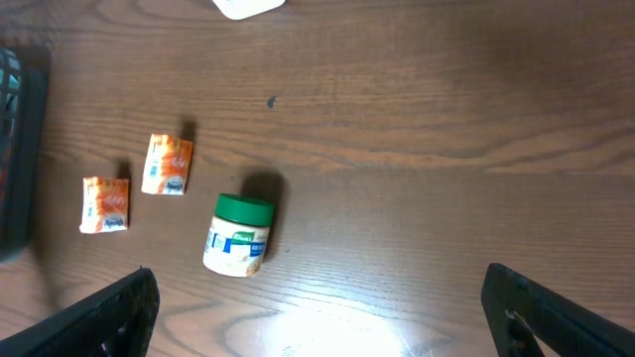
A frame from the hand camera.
- hand lateral shift for the green-lidded jar at pixel column 243, row 213 (centimetres): left: 7.8
- the green-lidded jar at pixel column 243, row 213 along-axis offset from fingertips (centimetres): 22.8
- the packet at pixel column 169, row 158 ahead of fingertips along the gripper's pointing direction (centimetres): 30.4
- left/right shift for the packet at pixel column 169, row 158 (centimetres): left: 18.5
